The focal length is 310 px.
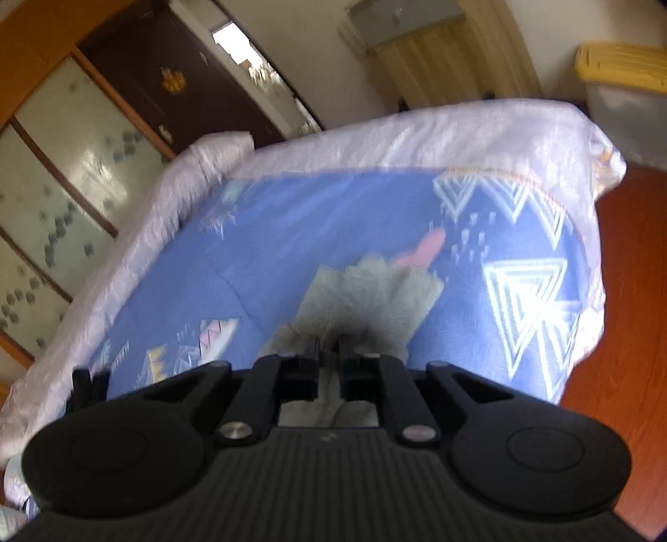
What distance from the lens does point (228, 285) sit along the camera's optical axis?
399mm

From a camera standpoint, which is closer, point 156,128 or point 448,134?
point 448,134

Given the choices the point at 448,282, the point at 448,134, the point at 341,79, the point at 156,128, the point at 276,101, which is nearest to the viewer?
the point at 448,282

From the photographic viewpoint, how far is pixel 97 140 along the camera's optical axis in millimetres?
1546

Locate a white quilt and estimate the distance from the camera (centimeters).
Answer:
[375, 137], 40.8 centimeters

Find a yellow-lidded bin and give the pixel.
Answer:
(625,83)

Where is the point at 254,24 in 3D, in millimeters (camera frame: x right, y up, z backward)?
(-450, 1499, -1415)

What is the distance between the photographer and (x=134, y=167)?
175.7 centimetres

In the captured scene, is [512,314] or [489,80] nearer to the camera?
[512,314]

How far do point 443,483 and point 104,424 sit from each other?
69 millimetres

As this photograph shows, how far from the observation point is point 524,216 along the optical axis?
0.601ft

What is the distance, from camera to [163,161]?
186.4 centimetres

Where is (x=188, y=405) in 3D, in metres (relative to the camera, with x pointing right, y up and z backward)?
(-0.033, -0.031, -0.062)

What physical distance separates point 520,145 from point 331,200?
0.22 m

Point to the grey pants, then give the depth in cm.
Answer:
[375,287], 22.7 cm

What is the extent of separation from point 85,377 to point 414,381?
2.198 feet

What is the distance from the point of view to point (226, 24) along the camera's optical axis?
6.812 ft

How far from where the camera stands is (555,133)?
0.21 meters

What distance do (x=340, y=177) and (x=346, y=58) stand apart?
1.32 meters

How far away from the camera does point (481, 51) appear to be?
588mm
